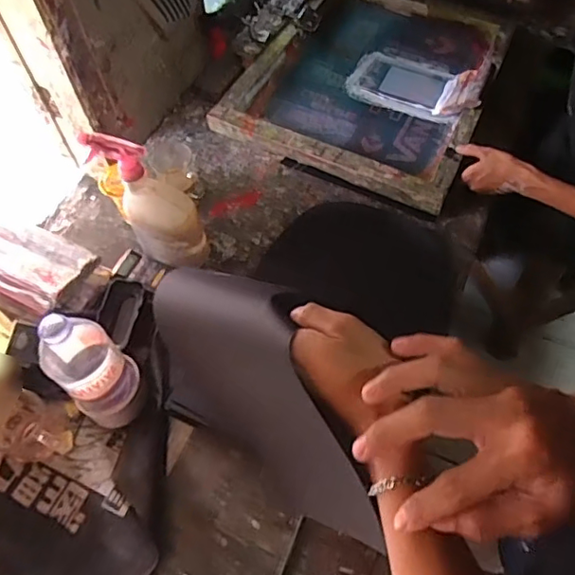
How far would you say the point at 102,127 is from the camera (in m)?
0.983

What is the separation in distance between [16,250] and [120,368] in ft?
0.904

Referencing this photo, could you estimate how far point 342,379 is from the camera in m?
0.367

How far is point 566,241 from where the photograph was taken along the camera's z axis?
102.5 cm

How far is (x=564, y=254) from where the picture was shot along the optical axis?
1.048 m

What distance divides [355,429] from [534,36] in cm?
118.7

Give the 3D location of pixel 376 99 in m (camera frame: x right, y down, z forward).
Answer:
(0.179, -0.378, 1.068)

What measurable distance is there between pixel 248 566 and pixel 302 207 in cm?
51.5

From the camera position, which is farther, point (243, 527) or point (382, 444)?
point (243, 527)

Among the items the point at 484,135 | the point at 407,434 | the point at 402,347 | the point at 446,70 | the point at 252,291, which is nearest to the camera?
the point at 407,434

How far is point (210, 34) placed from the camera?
111.0 cm

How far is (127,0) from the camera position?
35.65 inches

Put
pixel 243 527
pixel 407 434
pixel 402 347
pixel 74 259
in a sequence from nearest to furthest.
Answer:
pixel 407 434, pixel 402 347, pixel 243 527, pixel 74 259

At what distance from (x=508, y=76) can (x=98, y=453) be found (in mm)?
1170

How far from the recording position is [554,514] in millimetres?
312

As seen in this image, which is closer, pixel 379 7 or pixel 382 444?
pixel 382 444

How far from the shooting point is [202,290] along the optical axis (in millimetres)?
563

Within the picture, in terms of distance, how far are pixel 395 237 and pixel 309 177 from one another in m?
0.187

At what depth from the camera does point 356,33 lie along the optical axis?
1137 millimetres

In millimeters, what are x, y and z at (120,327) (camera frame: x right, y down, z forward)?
(-226, 48, 835)

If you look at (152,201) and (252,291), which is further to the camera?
(152,201)

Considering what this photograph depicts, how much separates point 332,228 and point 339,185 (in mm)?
86

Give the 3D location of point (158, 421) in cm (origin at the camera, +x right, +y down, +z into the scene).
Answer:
(-16.1, 16.6, 79.5)
